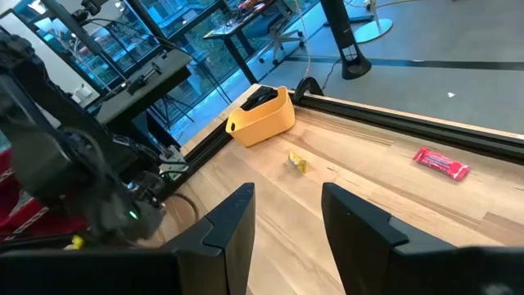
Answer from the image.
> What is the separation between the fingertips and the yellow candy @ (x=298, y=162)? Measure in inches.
14.2 inches.
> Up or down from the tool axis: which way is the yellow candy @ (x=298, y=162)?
Down.
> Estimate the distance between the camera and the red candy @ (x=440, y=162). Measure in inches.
13.4 inches.
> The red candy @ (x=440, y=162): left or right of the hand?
Right.
